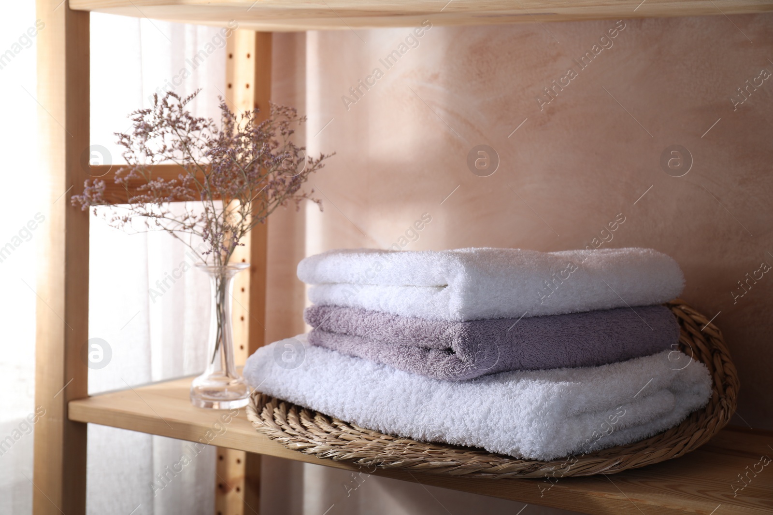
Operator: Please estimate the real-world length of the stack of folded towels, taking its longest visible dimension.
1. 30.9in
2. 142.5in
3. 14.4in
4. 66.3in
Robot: 3
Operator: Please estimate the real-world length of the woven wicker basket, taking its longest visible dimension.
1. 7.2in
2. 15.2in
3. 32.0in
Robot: 2
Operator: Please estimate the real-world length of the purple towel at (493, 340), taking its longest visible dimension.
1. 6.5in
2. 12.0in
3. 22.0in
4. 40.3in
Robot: 2
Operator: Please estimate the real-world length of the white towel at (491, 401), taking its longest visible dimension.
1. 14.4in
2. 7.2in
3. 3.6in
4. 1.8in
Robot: 1
